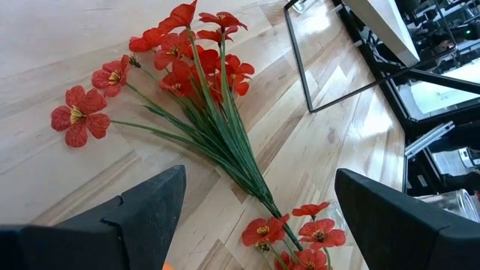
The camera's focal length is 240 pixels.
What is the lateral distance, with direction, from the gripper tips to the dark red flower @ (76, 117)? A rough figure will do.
Left: 0.11 metres

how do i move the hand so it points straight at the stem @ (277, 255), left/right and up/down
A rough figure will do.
Right: 0.02 metres / down: 0.13 metres

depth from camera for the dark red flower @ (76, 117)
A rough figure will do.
0.15 metres

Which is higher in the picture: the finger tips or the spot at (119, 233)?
The finger tips

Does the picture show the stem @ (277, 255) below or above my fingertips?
Below

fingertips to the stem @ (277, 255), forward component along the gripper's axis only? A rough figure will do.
0.08 metres

